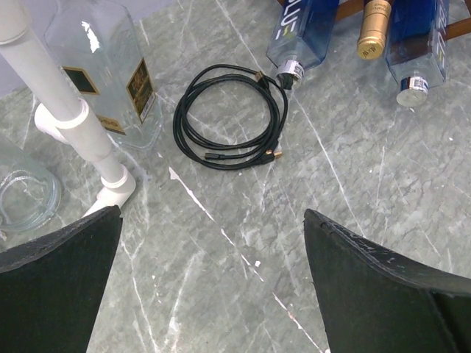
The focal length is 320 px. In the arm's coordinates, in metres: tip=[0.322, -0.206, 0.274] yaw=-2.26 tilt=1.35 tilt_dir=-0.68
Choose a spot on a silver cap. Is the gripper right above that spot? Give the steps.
Silver cap: pixel (414, 87)
Where the gripper would land: (223, 288)
Gap right in the picture: about 0.232 m
Gap up in the picture: about 0.223 m
Picture right, in the arm's axes = (cos(yaw), sin(yaw)) = (cos(-2.26), sin(-2.26)) = (-0.636, -0.772)
Picture up, in the arm's axes = (-sin(yaw), cos(yaw)) = (0.772, -0.636)
Move = gap right * picture right + gap up * picture up = 0.232 * (-0.636, -0.772) + 0.223 * (0.772, -0.636) = (0.025, -0.321) m
New position = tip + move = (0.322, -0.206) + (0.025, -0.321) = (0.347, -0.527) m
Distance to move = sqrt(0.025^2 + (-0.321)^2) = 0.322 m
Lined up (within 0.02 m)? 0.322 >= 0.02, so no
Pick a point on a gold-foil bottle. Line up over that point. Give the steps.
Gold-foil bottle: pixel (380, 21)
Where the gripper would land: (223, 288)
Gap right in the picture: about 0.173 m
Gap up in the picture: about 0.263 m
Picture right, in the arm's axes = (cos(yaw), sin(yaw)) = (cos(-2.26), sin(-2.26)) = (-0.636, -0.772)
Picture up, in the arm's axes = (-sin(yaw), cos(yaw)) = (0.772, -0.636)
Move = gap right * picture right + gap up * picture up = 0.173 * (-0.636, -0.772) + 0.263 * (0.772, -0.636) = (0.093, -0.301) m
New position = tip + move = (0.322, -0.206) + (0.093, -0.301) = (0.415, -0.507) m
Distance to move = sqrt(0.093^2 + (-0.301)^2) = 0.315 m
Lined up before moving (within 0.02 m)? 0.315 >= 0.02, so no
